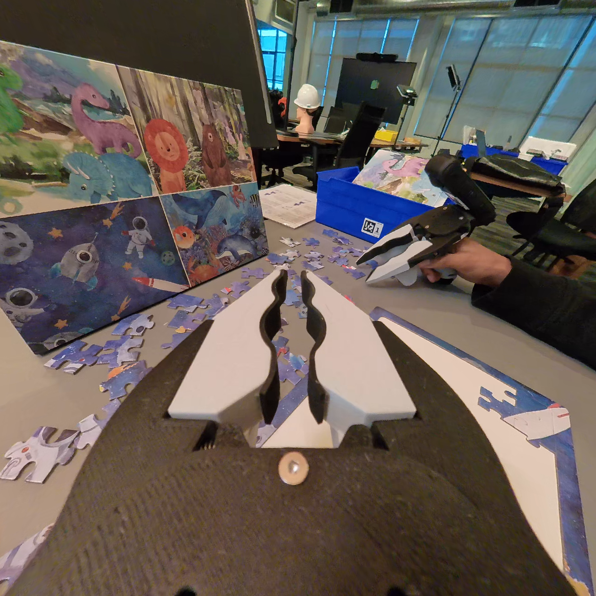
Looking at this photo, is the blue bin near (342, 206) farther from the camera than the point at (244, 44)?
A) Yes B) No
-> A
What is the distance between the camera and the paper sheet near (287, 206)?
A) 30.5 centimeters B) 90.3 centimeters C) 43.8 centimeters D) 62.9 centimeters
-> D
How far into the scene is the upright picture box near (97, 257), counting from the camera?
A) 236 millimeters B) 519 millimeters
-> A
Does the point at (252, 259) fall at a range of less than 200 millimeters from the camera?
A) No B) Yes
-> A
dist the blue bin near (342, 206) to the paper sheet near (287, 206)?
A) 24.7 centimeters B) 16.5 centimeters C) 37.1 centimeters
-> B
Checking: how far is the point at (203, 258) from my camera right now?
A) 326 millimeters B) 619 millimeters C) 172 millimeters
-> A
